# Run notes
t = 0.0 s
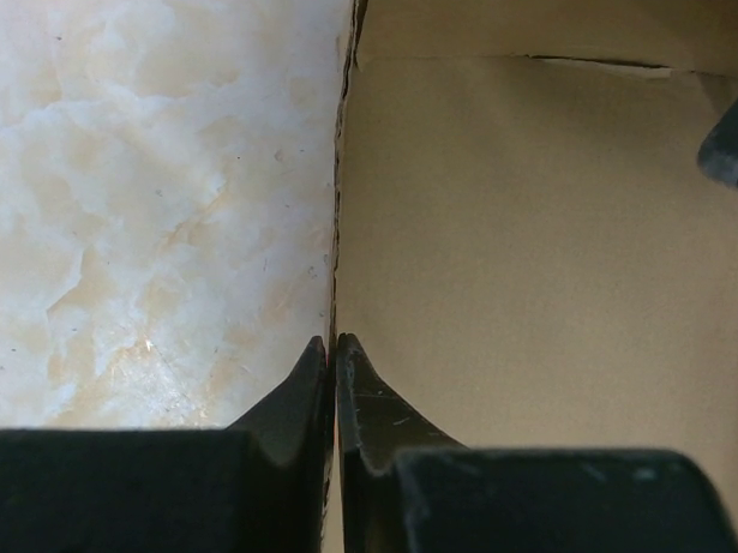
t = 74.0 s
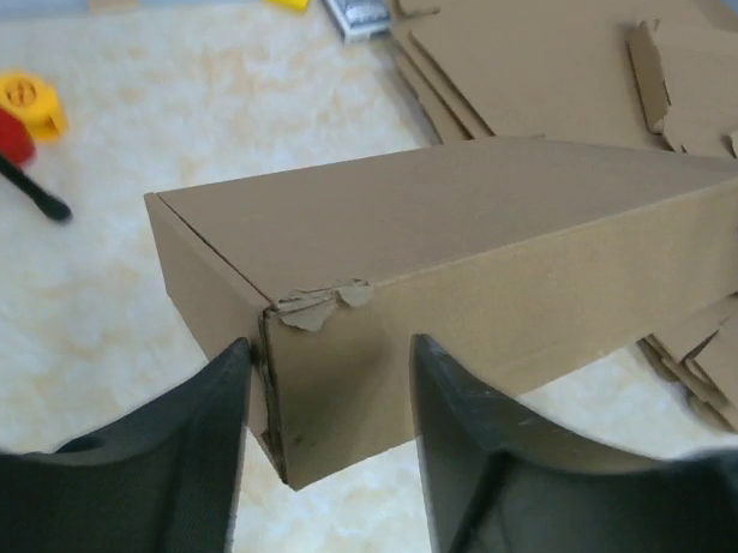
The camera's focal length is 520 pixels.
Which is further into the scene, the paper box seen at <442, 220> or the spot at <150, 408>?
The paper box seen at <442, 220> is farther.
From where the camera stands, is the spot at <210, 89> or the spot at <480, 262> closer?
The spot at <480, 262> is nearer.
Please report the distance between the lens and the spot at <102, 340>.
Roughly 15.3 in from the viewpoint.
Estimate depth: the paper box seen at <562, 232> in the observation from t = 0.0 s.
Close to 7.3 in.
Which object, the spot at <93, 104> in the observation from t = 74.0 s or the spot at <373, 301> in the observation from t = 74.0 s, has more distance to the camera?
The spot at <93, 104> in the observation from t = 74.0 s, I'd say.
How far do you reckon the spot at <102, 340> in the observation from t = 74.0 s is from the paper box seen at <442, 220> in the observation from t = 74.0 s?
About 12.2 in apart.
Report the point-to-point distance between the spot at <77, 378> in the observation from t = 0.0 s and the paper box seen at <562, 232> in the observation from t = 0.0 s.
Around 7.1 in.
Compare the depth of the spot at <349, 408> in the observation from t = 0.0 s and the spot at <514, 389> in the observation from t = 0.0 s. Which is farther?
I'd go with the spot at <514, 389> in the observation from t = 0.0 s.
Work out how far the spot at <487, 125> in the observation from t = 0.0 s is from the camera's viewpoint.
Close to 6.9 in.
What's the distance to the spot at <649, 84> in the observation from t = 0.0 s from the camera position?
It's about 7.0 in away.
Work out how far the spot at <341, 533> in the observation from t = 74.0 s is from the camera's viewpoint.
14.7 in.
